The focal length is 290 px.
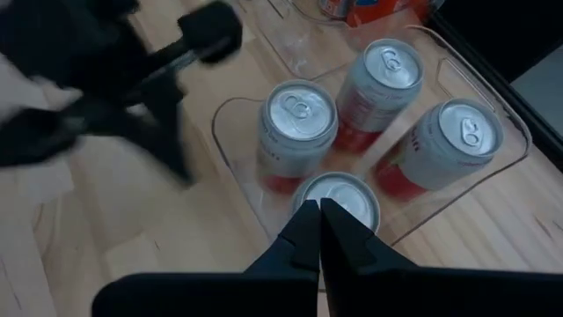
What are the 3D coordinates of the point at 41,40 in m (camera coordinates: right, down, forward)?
(-0.122, -0.060, 0.143)

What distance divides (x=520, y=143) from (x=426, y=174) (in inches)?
9.51

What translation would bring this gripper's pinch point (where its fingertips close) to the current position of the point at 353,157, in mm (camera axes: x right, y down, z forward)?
(74, -21, 240)

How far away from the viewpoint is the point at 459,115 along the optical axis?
0.218 meters

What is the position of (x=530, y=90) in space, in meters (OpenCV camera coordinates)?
(1.287, -0.357, 1.472)

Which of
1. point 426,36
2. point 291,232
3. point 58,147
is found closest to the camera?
point 291,232

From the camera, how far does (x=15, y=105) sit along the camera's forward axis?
1.096 ft

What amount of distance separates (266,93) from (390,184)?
0.619 feet

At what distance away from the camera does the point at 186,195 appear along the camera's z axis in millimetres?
312

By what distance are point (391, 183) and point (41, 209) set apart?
366mm

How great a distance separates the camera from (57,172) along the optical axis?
0.307 m

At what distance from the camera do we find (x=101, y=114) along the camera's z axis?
0.648 ft

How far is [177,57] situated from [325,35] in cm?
27.8

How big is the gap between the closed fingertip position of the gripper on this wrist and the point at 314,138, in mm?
114

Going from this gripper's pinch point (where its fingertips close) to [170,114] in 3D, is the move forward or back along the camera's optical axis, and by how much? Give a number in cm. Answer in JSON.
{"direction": "forward", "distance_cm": 10.3}

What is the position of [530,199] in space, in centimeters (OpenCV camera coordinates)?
(30.4, 5.0, 34.8)

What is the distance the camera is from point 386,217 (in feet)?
1.059

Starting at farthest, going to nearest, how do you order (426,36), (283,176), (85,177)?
(426,36) > (85,177) > (283,176)

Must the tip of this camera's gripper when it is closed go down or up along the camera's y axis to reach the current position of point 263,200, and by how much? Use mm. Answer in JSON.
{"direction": "down", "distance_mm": 27}

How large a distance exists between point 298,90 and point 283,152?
2.01 inches

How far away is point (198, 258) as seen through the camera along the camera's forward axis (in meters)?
0.288

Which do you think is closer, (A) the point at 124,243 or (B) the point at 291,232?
(B) the point at 291,232

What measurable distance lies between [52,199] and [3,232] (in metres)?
0.048

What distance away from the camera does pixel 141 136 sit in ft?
0.686

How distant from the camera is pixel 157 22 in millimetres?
406

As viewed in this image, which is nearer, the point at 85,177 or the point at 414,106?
the point at 85,177

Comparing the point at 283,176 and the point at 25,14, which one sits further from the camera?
the point at 283,176
